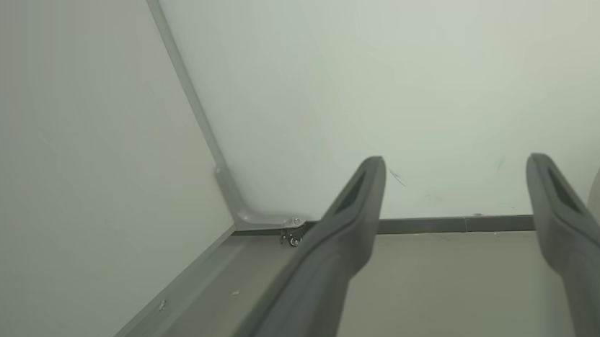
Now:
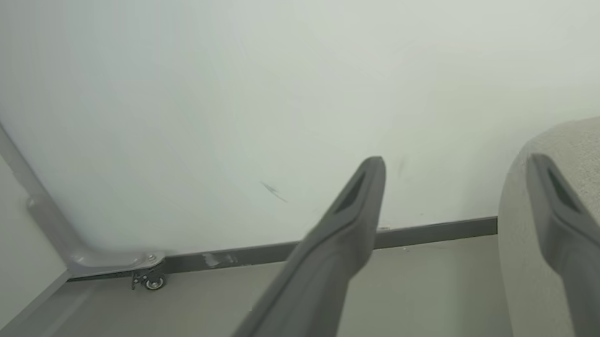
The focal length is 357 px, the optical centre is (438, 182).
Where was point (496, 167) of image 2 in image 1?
[585, 169]
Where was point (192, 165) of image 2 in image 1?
[337, 151]
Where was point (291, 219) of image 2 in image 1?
[405, 201]
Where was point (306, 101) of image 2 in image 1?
[432, 105]
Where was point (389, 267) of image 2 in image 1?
[482, 248]
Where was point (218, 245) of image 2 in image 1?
hidden
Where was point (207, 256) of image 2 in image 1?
hidden
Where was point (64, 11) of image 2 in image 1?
[264, 30]
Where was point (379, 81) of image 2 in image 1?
[492, 91]
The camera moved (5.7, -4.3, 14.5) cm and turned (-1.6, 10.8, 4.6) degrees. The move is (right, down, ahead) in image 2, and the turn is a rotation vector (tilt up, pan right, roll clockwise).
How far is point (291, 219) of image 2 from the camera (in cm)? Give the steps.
In image 1: (405, 201)
Lens distortion: small
With the camera's turn undone = (405, 201) rotated by (1.6, -10.8, -4.6) degrees = (337, 197)
Shift in x = 337 - 291 = 46 px
Pixels from centre = 337 - 438 = -101 px
Depth = (focal length * move right - pixels from centre * move ahead) / shift = (357 * 5.7 - (-101) * 14.5) / 46 = (2034.9 - (-1464.5)) / 46 = 3499.4 / 46 = 76.1 cm
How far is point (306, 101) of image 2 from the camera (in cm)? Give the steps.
In image 1: (432, 105)
Lens distortion: small
With the camera's turn undone = (432, 105) rotated by (1.6, -10.8, -4.6) degrees = (357, 96)
Shift in x = 357 - 306 = 51 px
Pixels from centre = 357 - 438 = -81 px
Depth = (focal length * move right - pixels from centre * move ahead) / shift = (357 * 5.7 - (-81) * 14.5) / 51 = (2034.9 - (-1174.5)) / 51 = 3209.4 / 51 = 62.9 cm
